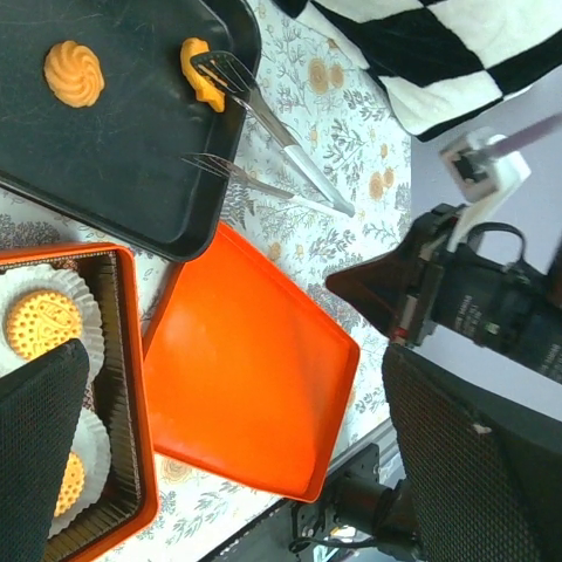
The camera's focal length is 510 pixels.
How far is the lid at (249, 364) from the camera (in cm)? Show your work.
True size: about 20.9 cm
Edge pixels: (214, 472), (280, 272)
Size in the image = sqrt((280 - 214)^2 + (472 - 272)^2) = 211 px
Depth = focal length * true size / size in the image = 510 * 20.9 / 211 = 50.5 cm
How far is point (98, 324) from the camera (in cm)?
34.9
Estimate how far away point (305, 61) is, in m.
0.55
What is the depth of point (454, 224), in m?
0.34
